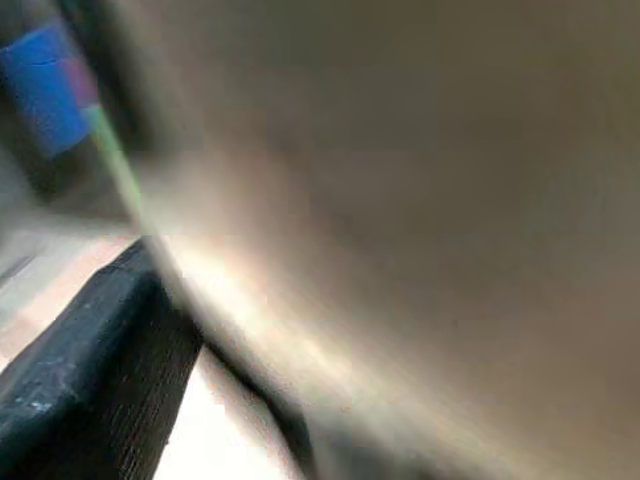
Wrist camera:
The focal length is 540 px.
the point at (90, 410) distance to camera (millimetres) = 62
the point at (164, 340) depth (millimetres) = 77
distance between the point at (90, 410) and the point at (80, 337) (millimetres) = 8
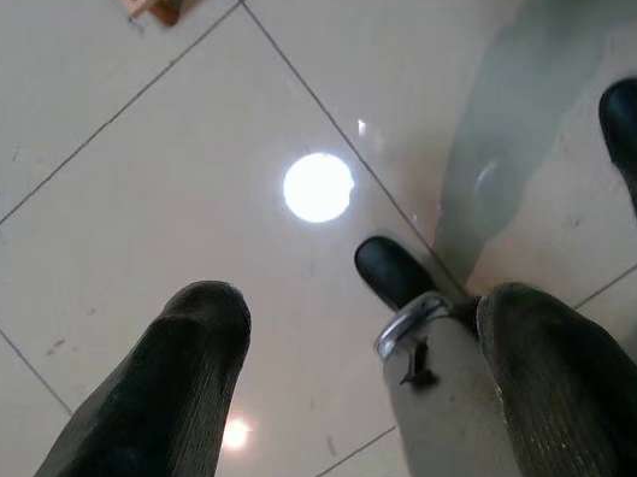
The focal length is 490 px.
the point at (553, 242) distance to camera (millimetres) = 639
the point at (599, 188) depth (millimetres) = 624
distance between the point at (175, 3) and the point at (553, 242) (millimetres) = 585
